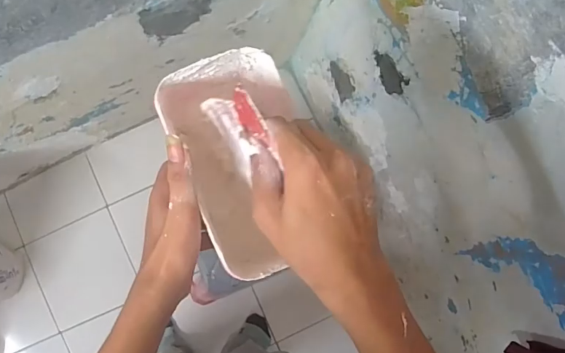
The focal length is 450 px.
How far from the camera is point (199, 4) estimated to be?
881 millimetres

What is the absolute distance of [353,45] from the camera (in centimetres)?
108.1

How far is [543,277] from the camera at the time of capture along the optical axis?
0.74 meters

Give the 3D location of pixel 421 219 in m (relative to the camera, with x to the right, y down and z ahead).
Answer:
(0.362, 0.099, 1.123)

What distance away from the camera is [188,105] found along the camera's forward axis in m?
0.41

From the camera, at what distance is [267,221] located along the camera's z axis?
1.012 ft

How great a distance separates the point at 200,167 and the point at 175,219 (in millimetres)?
83

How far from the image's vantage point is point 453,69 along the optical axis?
793 mm

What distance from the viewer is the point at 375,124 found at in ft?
3.78

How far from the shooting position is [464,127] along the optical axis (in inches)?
32.74

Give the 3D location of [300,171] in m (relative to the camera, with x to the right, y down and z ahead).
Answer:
(0.012, -0.003, 0.287)

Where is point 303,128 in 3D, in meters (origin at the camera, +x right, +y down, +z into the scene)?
(0.016, -0.034, 0.316)

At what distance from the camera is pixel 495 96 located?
72.7 cm
